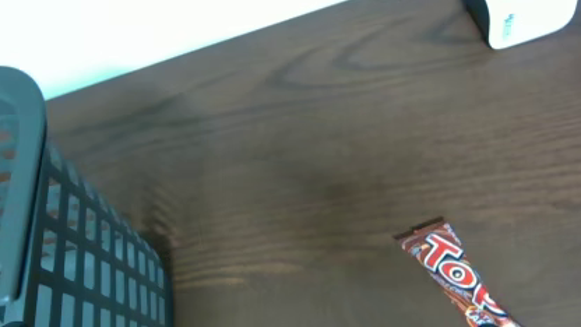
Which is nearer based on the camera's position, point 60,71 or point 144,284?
point 144,284

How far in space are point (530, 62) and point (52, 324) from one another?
0.534m

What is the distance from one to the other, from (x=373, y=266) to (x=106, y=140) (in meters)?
0.407

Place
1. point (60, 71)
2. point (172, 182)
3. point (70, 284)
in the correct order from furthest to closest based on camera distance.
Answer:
1. point (60, 71)
2. point (172, 182)
3. point (70, 284)

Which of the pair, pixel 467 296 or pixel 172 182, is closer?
pixel 467 296

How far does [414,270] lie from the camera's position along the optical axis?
451mm

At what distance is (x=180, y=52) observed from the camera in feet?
2.228

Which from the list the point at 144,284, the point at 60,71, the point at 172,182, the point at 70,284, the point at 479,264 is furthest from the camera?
the point at 60,71

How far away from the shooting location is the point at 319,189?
1.694 feet

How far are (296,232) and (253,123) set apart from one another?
16.1 centimetres

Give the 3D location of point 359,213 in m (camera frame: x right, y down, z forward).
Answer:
(0.072, 0.053, 0.491)

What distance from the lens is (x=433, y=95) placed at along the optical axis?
1.774ft

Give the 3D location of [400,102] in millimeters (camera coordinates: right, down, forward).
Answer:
(125, -70, 546)

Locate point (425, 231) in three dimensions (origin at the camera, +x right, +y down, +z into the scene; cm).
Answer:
(13.4, 6.9, 46.7)

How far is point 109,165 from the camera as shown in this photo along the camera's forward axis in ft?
1.988

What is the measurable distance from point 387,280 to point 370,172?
0.121 meters

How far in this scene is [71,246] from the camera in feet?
0.965

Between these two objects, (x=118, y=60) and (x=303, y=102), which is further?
(x=118, y=60)

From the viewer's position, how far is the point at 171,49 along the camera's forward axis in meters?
0.673

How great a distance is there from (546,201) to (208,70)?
442 millimetres

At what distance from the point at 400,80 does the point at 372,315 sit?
27.8cm

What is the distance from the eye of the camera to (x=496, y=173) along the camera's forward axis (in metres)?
0.480

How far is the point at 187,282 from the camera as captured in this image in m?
0.495
